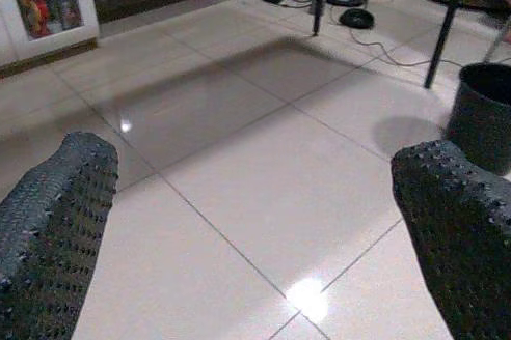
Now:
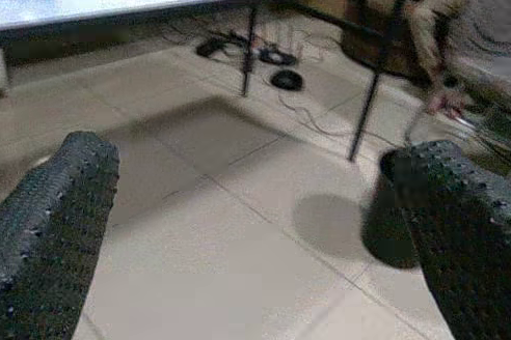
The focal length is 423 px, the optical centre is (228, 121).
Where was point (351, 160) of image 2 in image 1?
[427, 87]
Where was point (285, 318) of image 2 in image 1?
[372, 216]
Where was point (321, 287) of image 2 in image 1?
hidden
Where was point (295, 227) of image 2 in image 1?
[376, 144]
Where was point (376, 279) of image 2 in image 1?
hidden
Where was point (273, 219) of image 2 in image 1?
[354, 137]
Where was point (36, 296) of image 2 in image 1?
on the gripper
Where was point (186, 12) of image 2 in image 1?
out of view
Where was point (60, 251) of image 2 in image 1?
on the gripper
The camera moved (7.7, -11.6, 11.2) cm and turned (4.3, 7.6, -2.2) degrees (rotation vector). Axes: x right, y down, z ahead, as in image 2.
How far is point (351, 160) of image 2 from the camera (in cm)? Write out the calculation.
In image 1: (427, 87)
Lens distortion: small
With the camera's turn undone = (427, 87) rotated by (-4.3, -7.6, 2.2) degrees = (362, 126)
Parallax in y = 126 - 160 = -34 px
Pixels from centre = 126 - 121 = 5 px
Depth = (focal length × move down - pixels from centre × move ahead) / parallax = (423 × (-11.6) - 5 × 11.2) / (-34) = (-4906.8 - 56) / (-34) = -4962.8 / (-34) = 146.0 cm
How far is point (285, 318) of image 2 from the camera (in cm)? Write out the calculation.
In image 1: (372, 216)
Lens distortion: small
With the camera's turn undone = (372, 216) rotated by (-4.3, -7.6, 2.2) degrees = (310, 250)
Parallax in y = 250 - 318 = -68 px
Pixels from centre = 250 - 121 = 129 px
Depth = (focal length × move down - pixels from centre × move ahead) / parallax = (423 × (-11.6) - 129 × 11.2) / (-68) = (-4906.8 - 1444.8) / (-68) = -6351.6 / (-68) = 93.4 cm
